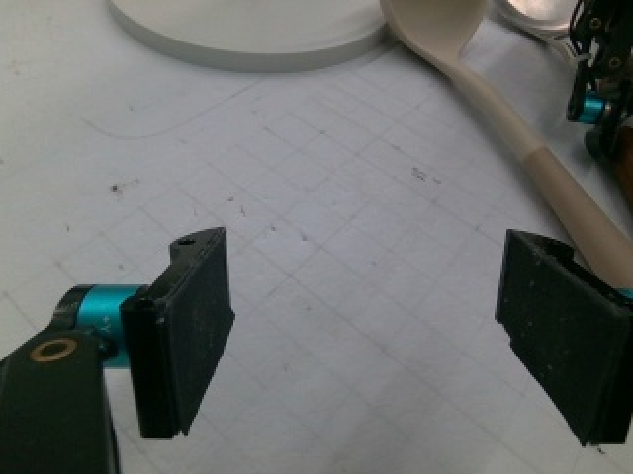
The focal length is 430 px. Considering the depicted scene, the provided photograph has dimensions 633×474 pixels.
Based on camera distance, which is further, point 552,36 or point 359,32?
point 552,36

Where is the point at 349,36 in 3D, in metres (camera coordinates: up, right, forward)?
(0.129, 0.021, 0.274)

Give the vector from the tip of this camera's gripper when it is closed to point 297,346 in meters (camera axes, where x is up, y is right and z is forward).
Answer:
(-0.033, -0.018, 0.045)

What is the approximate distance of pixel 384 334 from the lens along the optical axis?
0.164 m

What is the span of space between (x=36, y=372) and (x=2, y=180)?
173 millimetres

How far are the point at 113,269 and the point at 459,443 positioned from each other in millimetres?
143

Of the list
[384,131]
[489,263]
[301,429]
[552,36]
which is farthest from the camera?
[552,36]

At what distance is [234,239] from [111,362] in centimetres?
11.2

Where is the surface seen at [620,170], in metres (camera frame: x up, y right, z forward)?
(0.035, 0.161, 0.223)

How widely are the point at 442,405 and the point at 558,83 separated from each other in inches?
9.66

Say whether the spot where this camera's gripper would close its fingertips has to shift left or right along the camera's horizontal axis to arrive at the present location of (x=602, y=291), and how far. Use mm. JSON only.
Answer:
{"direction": "right", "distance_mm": 38}

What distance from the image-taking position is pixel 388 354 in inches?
6.28

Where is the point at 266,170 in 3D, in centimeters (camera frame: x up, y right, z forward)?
(3.2, -2.5, 21.1)

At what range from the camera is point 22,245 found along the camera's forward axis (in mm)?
173

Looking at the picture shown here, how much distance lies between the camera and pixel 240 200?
19.8 cm

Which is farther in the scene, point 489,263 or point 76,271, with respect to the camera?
point 489,263

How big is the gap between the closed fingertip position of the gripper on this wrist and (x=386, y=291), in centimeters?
6.7

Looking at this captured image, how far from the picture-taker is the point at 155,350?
69mm

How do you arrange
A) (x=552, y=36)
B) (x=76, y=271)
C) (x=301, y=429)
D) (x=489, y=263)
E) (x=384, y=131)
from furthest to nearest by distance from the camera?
1. (x=552, y=36)
2. (x=384, y=131)
3. (x=489, y=263)
4. (x=76, y=271)
5. (x=301, y=429)

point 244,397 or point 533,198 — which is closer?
point 244,397

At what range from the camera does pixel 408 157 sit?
8.95 inches

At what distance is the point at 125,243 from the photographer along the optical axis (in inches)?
7.03

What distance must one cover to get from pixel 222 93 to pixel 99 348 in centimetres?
20.6

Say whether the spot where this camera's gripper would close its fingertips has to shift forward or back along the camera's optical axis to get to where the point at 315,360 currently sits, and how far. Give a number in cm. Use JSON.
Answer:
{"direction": "forward", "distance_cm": 4.2}

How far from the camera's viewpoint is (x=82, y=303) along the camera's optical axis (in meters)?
0.077

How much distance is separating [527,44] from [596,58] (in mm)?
105

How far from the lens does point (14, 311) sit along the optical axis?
0.157 m
